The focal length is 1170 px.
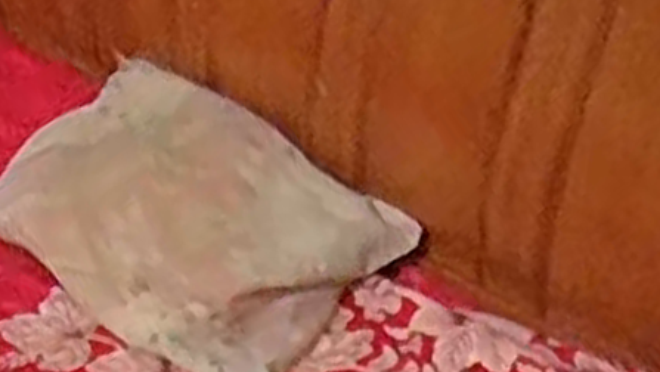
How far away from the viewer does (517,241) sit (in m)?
0.938

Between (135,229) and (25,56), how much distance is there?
1.233ft

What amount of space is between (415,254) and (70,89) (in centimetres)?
41.9

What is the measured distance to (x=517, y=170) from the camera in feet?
3.000

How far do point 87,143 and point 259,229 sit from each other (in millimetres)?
184

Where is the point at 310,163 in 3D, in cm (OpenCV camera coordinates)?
(-1.7, -2.0, 103.6)

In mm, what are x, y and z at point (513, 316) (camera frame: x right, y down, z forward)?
(149, 107, 966)

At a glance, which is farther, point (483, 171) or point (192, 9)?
point (192, 9)

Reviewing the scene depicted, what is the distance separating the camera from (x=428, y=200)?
974mm

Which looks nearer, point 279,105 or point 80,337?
point 80,337

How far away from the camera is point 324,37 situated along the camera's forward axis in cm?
98.0

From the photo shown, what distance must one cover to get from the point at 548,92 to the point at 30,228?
1.447ft

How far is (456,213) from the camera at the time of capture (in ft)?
3.160

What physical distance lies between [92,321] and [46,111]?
31.2cm

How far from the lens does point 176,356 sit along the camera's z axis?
90.0cm

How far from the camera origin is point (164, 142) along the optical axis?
102.3 centimetres

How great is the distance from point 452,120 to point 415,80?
0.043 m

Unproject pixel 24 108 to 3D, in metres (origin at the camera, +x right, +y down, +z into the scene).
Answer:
(-0.315, -0.080, 1.197)

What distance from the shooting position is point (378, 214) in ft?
3.259

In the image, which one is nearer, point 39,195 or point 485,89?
point 485,89

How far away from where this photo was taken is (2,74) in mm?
1244
